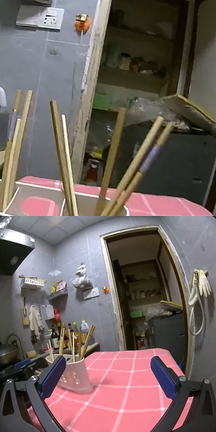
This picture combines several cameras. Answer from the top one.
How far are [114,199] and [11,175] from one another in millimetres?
118

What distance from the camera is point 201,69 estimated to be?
1.905 meters

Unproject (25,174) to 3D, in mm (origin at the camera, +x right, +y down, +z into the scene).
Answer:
(-320, 253, 896)

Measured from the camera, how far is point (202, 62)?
6.196ft

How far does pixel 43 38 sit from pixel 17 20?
129 mm

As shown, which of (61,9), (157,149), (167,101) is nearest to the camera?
(157,149)

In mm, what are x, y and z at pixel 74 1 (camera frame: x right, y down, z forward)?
(-124, -417, 894)

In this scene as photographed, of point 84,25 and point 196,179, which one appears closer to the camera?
point 84,25

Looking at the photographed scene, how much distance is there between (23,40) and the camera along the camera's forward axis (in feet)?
2.866

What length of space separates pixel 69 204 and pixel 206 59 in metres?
1.843

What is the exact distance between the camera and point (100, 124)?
7.226 feet

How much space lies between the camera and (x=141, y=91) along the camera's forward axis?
2.321 m

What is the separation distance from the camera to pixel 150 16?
227.0 cm

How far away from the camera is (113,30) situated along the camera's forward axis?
2233mm

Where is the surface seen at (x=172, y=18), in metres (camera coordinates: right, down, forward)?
(0.630, -0.899, 2.283)

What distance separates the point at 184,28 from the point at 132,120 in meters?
1.240

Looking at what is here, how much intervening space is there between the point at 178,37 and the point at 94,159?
137.4 centimetres

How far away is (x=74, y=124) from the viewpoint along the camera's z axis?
0.920 meters

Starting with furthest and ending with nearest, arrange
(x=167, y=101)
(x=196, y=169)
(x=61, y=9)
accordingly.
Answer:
(x=167, y=101) → (x=196, y=169) → (x=61, y=9)

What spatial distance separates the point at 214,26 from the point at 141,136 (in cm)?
109.9

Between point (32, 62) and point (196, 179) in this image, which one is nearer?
point (32, 62)

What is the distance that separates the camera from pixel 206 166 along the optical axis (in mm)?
1416
